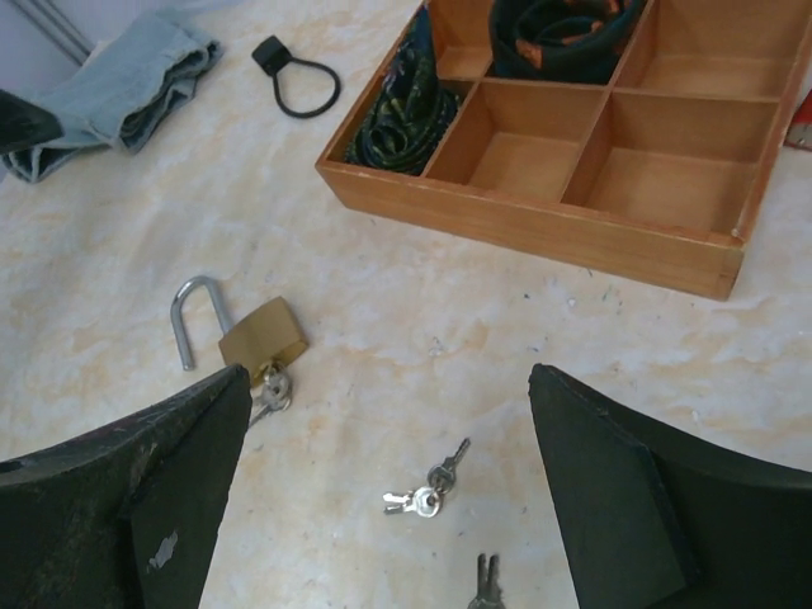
### Which lies at a smaller distance from the gripper's fingertips, the brass padlock at (269, 336) or the thin silver key at (440, 476)?
The thin silver key

### Going by the picture alone, is the thin silver key at (440, 476) up or down from the wooden compartment tray at (636, 176)? One word.
Down

### Which horizontal way, in image terms, does the wooden compartment tray at (636, 176) need to be moved to align with the gripper?
Left

